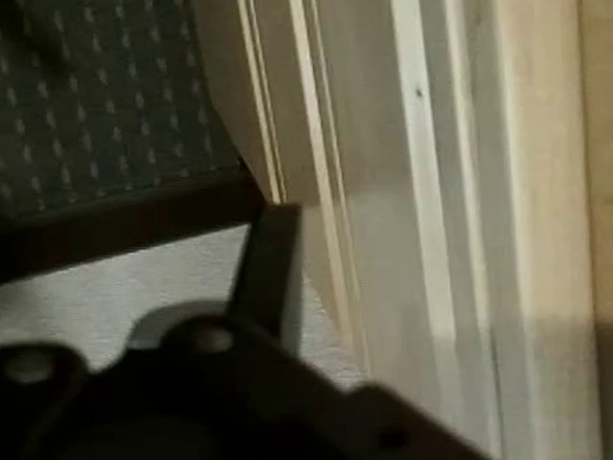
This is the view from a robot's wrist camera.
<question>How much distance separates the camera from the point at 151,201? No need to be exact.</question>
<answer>About 93cm from the camera.</answer>
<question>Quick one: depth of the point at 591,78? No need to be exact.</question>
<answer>20cm or so.</answer>
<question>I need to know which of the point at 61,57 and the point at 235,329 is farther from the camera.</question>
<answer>Probably the point at 61,57.</answer>
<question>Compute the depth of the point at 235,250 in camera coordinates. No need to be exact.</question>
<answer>It's roughly 84cm from the lens.</answer>
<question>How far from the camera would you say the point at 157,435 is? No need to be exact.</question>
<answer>About 12cm.</answer>
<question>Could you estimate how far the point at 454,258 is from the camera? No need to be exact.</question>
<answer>Looks like 27cm.</answer>
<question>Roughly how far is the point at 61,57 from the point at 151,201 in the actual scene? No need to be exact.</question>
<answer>Around 15cm.</answer>
